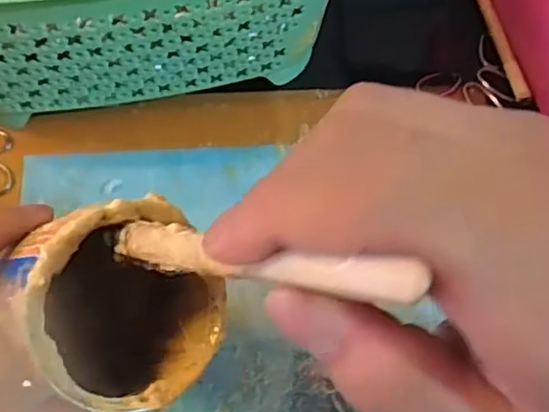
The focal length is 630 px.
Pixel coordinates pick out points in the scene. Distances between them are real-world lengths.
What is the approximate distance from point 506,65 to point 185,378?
0.316 meters

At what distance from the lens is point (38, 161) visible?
37.4 centimetres

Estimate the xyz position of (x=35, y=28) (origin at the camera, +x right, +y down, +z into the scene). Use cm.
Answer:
(-11.4, -8.6, 30.5)

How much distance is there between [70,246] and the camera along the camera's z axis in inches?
7.58

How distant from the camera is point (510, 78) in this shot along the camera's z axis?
0.412m

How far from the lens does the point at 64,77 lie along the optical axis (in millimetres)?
344

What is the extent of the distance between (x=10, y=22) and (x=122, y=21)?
5.1 centimetres

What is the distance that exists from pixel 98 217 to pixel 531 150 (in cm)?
12.7

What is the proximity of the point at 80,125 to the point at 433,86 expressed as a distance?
0.225 meters

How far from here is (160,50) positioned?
33.7cm

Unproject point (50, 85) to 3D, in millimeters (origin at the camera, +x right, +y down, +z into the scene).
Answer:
(-123, -66, 349)

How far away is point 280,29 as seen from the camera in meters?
0.355

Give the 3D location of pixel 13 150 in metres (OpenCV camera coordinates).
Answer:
(-0.154, -0.033, 0.377)

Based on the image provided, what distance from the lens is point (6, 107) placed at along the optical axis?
36.2cm

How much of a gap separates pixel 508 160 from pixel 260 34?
0.799 ft

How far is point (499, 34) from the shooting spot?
1.394 feet

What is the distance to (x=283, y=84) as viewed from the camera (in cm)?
40.9
